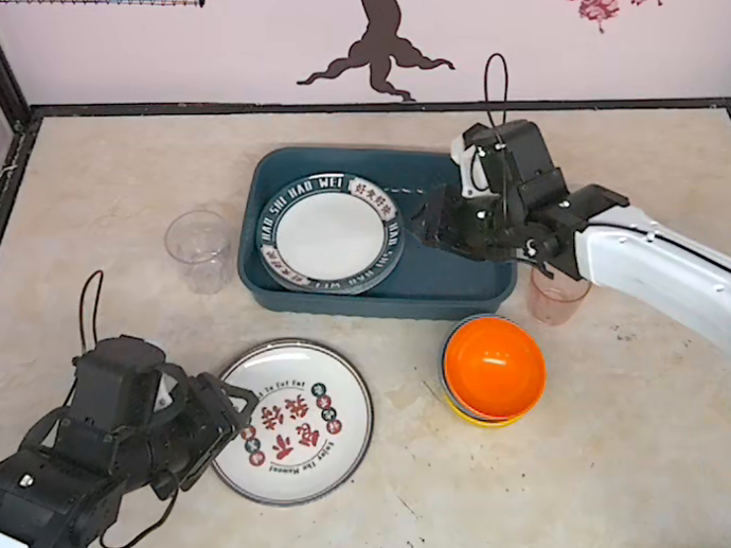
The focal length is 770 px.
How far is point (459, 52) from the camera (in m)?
1.23
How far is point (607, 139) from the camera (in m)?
1.20
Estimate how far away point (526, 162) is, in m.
0.72
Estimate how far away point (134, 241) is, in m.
1.10
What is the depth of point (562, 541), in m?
0.83
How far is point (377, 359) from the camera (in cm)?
96.7
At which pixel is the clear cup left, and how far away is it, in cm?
(199, 237), 104.7 cm
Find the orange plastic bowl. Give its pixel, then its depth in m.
(494, 368), 0.867 m
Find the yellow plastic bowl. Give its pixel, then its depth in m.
(479, 422), 0.850 m
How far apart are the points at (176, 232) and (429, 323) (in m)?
0.35
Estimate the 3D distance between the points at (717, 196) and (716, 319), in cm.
65.0
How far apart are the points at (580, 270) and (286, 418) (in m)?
0.42
